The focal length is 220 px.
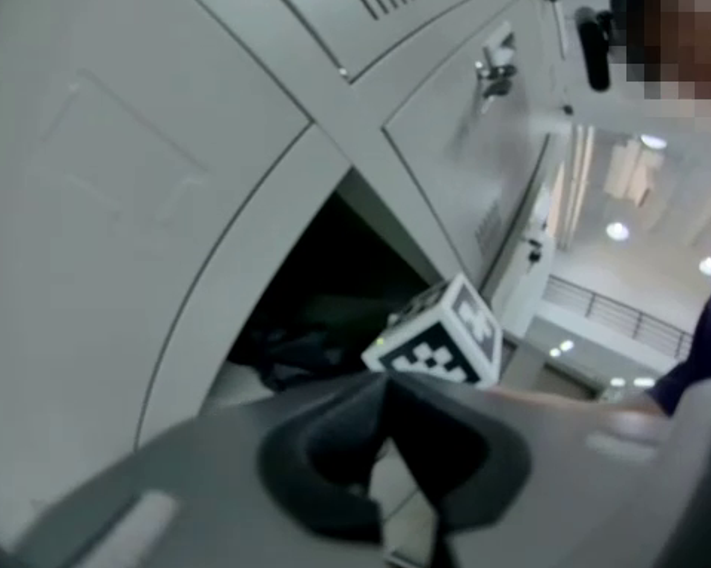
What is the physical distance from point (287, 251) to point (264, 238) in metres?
0.013

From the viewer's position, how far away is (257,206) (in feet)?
0.295

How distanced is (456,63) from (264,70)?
0.491ft

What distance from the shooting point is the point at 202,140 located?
6.6cm

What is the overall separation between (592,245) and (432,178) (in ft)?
23.387

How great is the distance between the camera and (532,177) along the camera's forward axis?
0.309m

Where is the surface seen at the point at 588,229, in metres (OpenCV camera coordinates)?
(5.716, -1.233, 3.686)

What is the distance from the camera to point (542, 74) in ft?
0.689

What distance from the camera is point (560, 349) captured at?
4.378 meters

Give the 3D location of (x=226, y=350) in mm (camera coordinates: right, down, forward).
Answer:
(-65, 34, 107)

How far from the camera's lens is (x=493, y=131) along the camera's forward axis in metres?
0.177

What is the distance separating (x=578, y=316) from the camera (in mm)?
3892

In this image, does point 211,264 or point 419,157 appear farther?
point 419,157

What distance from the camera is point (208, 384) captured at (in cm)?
10.6

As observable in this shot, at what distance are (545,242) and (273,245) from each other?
72.3 centimetres

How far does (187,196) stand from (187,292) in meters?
0.039

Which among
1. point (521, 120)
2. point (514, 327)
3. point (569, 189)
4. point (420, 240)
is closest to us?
point (420, 240)

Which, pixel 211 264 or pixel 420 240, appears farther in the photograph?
pixel 420 240

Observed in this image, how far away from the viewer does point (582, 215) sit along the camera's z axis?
3.581 metres

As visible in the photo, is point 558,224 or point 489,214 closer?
point 489,214

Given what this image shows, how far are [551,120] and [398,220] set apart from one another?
0.533 metres

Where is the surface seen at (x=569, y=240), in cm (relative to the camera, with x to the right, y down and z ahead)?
(545.5, -99.5, 416.1)

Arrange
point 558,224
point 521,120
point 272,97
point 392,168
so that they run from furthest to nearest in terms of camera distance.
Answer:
1. point 558,224
2. point 521,120
3. point 392,168
4. point 272,97
